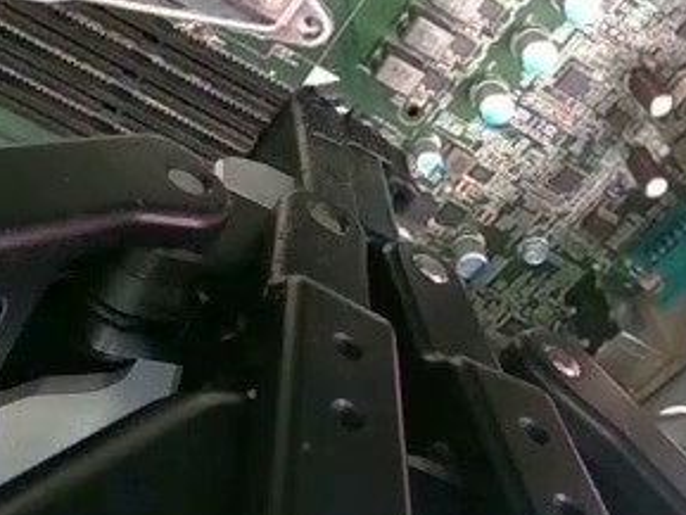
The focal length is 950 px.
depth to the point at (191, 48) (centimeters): 20.8
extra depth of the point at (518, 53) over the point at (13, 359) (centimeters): 10.9
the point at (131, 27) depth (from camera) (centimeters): 20.4
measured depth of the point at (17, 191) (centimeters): 9.0
